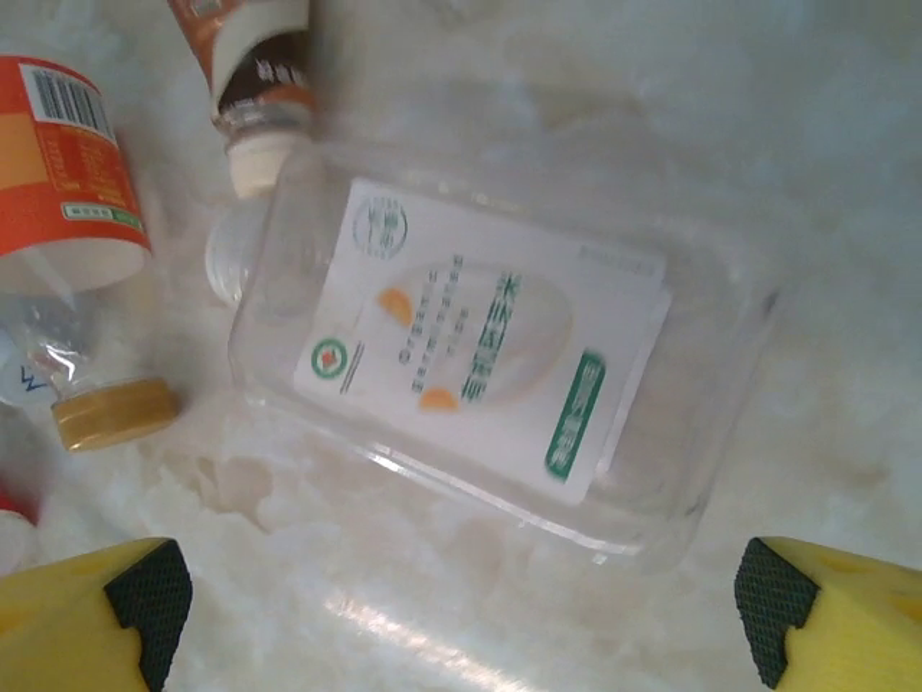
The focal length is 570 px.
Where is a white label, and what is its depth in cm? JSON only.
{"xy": [494, 338], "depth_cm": 14.0}
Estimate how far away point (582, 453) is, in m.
0.131
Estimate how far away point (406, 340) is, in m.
0.149
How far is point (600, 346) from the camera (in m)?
0.132
